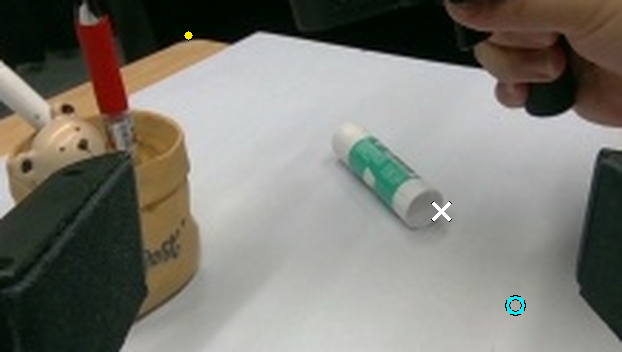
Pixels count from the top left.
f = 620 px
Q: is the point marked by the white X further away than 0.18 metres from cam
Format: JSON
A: {"result": true}
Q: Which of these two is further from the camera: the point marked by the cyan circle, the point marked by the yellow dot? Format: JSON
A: {"result": "point marked by the yellow dot"}
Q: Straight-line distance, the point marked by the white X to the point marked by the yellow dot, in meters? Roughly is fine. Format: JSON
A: {"result_m": 1.25}
